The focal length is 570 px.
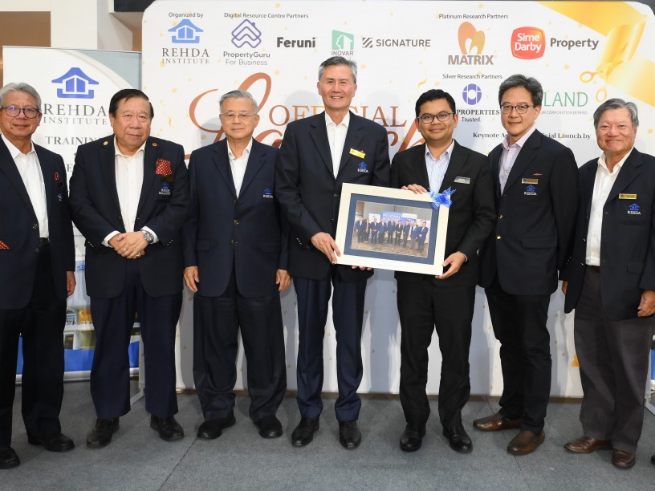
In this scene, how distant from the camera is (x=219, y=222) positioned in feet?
10.6

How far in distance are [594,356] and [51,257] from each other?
295 centimetres

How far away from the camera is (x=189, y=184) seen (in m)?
3.27

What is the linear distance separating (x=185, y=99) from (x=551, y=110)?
98.5 inches

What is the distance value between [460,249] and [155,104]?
2.39m

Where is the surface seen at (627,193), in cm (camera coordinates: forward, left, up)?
(275, -149, 26)

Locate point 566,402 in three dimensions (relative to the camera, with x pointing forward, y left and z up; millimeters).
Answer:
(3888, -1666, -1096)

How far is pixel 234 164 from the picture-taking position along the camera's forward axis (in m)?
3.30

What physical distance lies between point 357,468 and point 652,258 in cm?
179

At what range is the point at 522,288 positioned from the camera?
2.96 metres

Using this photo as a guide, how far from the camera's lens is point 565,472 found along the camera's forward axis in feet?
9.21

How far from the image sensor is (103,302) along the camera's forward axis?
123 inches

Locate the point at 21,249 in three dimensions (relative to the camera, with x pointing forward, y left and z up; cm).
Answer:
(292, 152, -2)

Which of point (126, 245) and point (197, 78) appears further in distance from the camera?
point (197, 78)

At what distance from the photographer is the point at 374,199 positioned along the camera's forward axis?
2.95 m

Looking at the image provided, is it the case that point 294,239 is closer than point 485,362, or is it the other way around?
point 294,239

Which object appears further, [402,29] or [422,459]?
[402,29]

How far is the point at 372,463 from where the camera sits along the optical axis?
292cm

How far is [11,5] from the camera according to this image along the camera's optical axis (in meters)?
5.60

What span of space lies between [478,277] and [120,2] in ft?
13.7

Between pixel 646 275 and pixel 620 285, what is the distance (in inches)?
4.9
